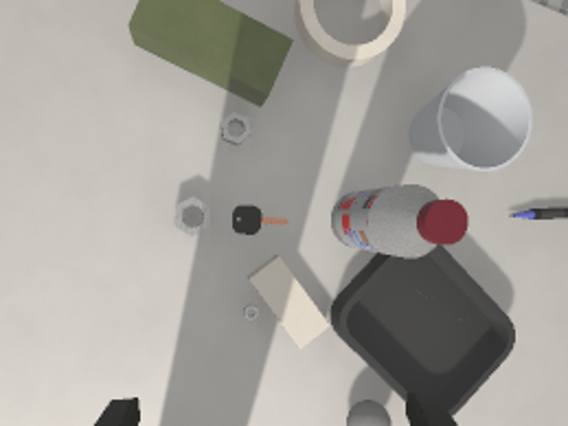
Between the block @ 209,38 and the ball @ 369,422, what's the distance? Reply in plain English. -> Roughly 372 mm in a straight line.
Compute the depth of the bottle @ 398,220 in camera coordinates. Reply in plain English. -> 347 mm.
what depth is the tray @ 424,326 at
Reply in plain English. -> Its depth is about 494 mm.
